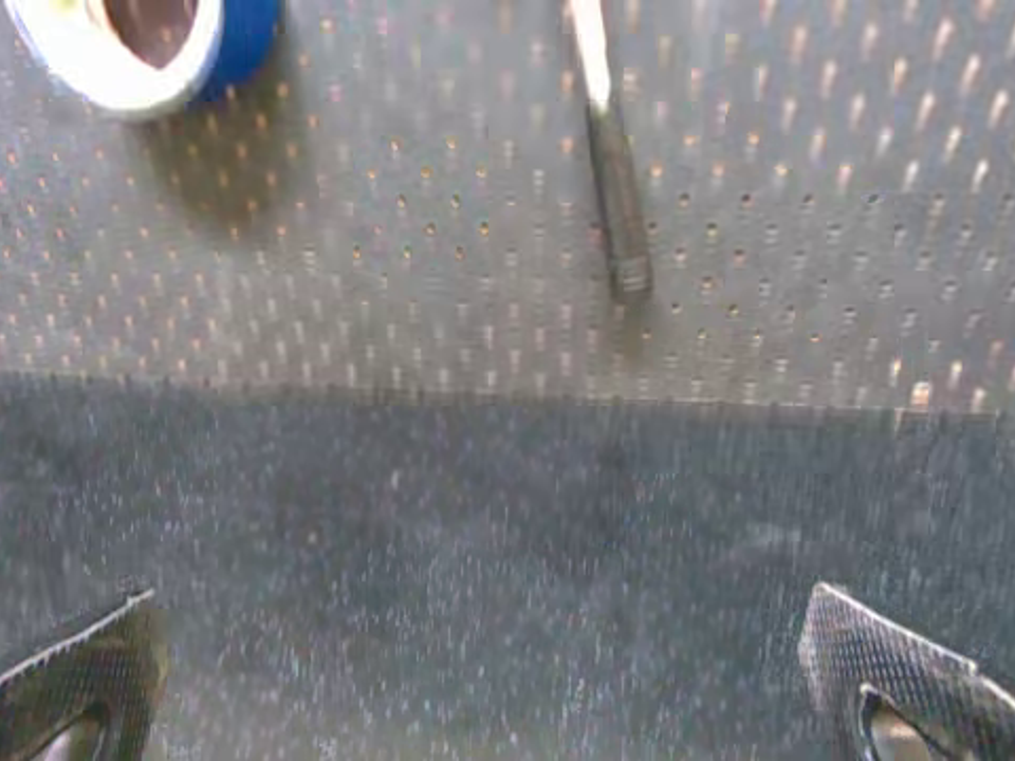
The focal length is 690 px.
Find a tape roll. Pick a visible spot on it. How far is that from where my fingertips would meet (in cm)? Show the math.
Where the fingertips would meet: at (492, 593), depth ≈ 9.8 cm
Tape roll: at (153, 56), depth ≈ 31.6 cm
Forward = object depth − fingertip depth = 31.6 − 9.8 = 21.8 cm
Right of the fingertips ≈ -15.5 cm
Down from the fingertips ≈ -18.2 cm
Total distance = √(forward² + right² + down²) = √(21.8² + (-15.5)² + (-18.2)²) = 32.4 cm
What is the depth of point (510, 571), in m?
0.261
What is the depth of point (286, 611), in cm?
25.1
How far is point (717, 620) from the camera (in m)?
0.243
